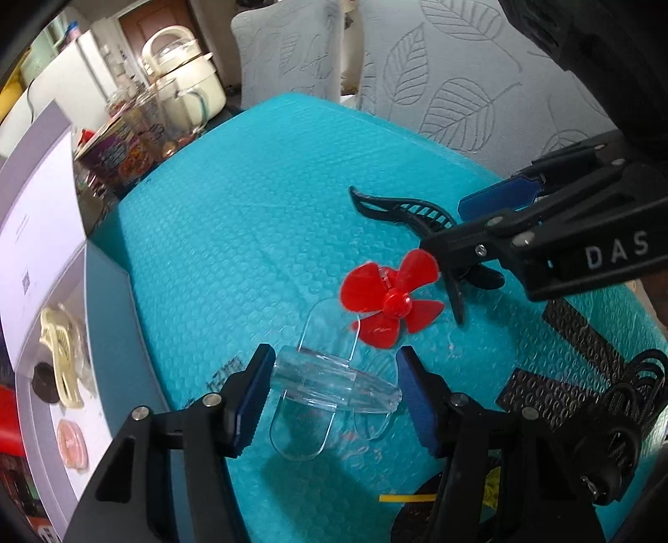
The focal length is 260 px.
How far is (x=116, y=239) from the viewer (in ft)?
0.656

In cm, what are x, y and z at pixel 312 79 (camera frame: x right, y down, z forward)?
(-4.3, -42.8, 41.3)

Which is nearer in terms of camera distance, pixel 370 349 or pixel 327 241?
pixel 370 349

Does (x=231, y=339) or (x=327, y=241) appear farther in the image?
(x=327, y=241)

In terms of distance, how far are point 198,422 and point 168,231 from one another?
0.191 m

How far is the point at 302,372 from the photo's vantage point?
0.103 meters

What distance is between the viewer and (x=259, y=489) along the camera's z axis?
100mm

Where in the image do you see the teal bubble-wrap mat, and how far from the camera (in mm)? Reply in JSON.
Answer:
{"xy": [259, 217], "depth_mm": 180}

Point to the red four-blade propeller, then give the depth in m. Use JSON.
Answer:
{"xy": [393, 299], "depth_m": 0.113}

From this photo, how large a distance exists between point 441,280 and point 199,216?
0.631 feet

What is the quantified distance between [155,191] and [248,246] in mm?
158

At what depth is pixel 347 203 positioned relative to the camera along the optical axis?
0.175 metres

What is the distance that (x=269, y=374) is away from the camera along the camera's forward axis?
4.00 inches

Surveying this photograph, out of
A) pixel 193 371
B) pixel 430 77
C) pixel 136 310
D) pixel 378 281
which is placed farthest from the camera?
pixel 430 77

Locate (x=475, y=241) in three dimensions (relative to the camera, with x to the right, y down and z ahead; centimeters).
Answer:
(5.7, -1.6, 9.0)

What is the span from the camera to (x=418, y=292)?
13.8cm

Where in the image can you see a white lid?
(43,223)

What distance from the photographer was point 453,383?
0.376 ft

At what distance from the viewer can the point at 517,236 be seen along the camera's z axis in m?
0.070

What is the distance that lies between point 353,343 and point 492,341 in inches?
3.10
